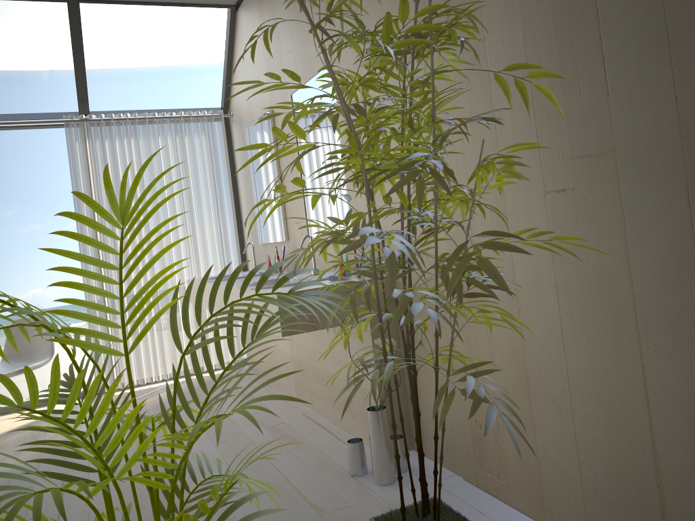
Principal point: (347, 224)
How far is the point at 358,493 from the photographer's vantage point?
2281mm

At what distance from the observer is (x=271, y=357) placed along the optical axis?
4.14 m

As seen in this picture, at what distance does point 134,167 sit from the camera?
4.62 m

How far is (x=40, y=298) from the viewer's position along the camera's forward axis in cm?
1354

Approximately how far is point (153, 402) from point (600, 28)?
3656 mm

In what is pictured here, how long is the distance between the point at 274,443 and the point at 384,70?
7.22 ft

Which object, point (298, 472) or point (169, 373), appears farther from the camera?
point (169, 373)

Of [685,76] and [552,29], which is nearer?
[685,76]

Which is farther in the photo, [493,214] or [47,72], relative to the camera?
[47,72]

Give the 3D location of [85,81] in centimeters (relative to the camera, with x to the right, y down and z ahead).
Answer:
(-193, -105, 442)

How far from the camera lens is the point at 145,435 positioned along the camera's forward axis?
129 centimetres

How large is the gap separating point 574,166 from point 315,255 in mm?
2077

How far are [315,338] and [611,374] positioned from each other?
192 cm

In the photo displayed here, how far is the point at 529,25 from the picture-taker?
1.71m

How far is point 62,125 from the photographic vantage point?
178 inches

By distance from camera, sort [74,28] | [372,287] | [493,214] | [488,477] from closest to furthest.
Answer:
1. [372,287]
2. [493,214]
3. [488,477]
4. [74,28]

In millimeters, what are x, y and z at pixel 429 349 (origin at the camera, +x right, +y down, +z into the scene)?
(333, 505, 2424)

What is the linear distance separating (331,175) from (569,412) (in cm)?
180

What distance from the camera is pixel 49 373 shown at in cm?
1353

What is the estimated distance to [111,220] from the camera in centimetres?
99

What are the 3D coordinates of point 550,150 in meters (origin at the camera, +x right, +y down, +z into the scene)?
(0.57, -0.21, 1.69)

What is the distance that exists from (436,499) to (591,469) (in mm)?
516

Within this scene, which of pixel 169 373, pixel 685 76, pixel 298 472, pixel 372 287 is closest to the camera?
pixel 685 76
